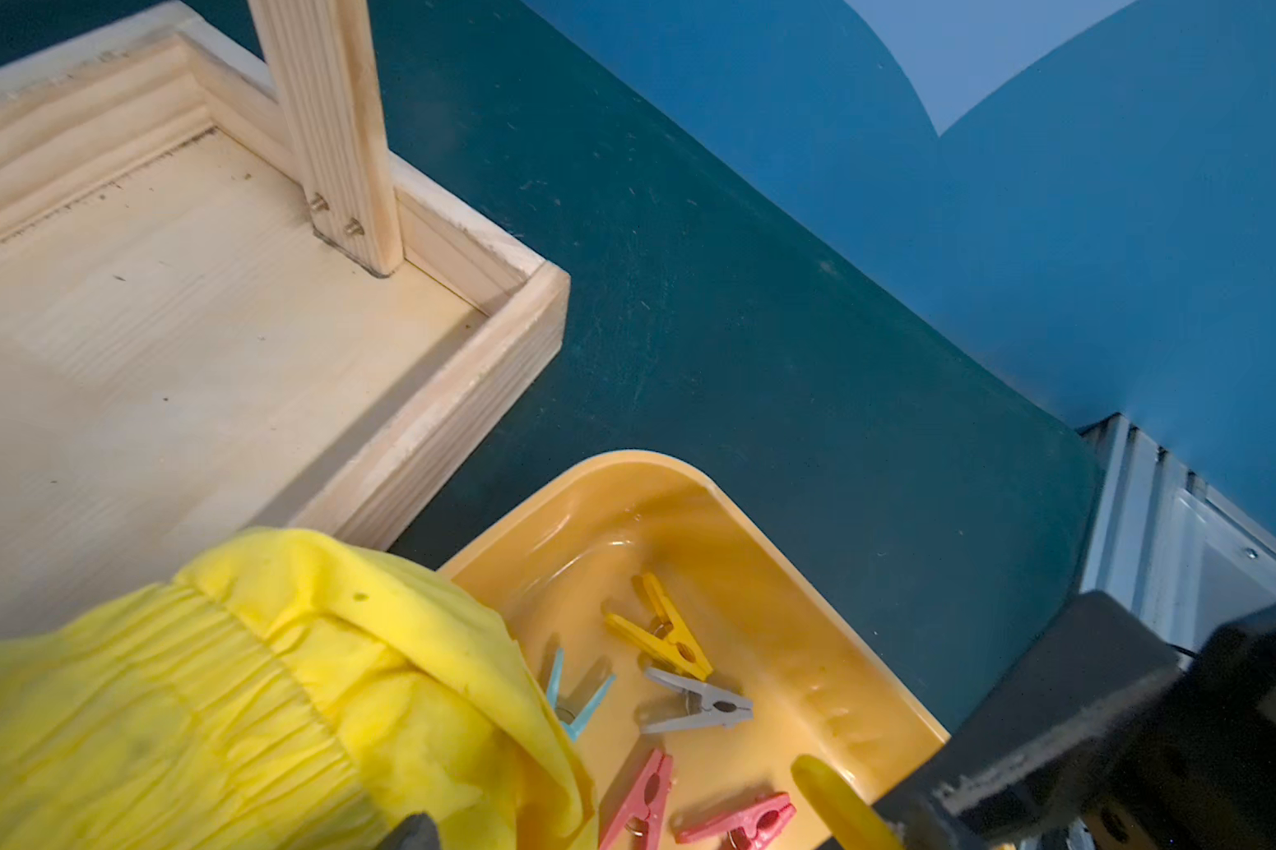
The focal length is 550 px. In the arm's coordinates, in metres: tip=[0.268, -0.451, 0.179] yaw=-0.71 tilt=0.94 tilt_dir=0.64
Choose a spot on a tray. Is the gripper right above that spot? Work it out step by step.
Tray: at (786, 621)
Spot straight below the gripper: (560, 799)
Gap right in the picture ≈ 0.095 m
Gap up in the picture ≈ 0.069 m
Picture right, in the arm's axes = (cos(yaw), sin(yaw)) = (cos(-0.71), sin(-0.71)) = (0.758, -0.652)
Picture up, in the arm's axes = (-sin(yaw), cos(yaw)) = (0.652, 0.758)
Move = gap right × picture right + gap up × picture up = 0.095 × (0.758, -0.652) + 0.069 × (0.652, 0.758) = (0.117, -0.010) m
Goal = tip + move = (0.268, -0.451) + (0.117, -0.010) = (0.385, -0.461) m
Distance to move = √(0.117² + (-0.010)²) = 0.117 m
Lined up (within 0.02 m)? 0.117 ≥ 0.02, so no
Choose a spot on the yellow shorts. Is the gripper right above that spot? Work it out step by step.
Yellow shorts: at (188, 721)
Spot straight below the gripper: (560, 799)
Gap right in the picture ≈ -0.078 m
Gap up in the picture ≈ 0.014 m
Picture right, in the arm's axes = (cos(yaw), sin(yaw)) = (cos(-0.71), sin(-0.71)) = (0.758, -0.652)
Picture up, in the arm's axes = (-sin(yaw), cos(yaw)) = (0.652, 0.758)
Move = gap right × picture right + gap up × picture up = -0.078 × (0.758, -0.652) + 0.014 × (0.652, 0.758) = (-0.050, 0.061) m
Goal = tip + move = (0.268, -0.451) + (-0.050, 0.061) = (0.218, -0.390) m
Distance to move = √((-0.050)² + 0.061²) = 0.079 m
Lined up (within 0.02 m)? 0.079 ≥ 0.02, so no
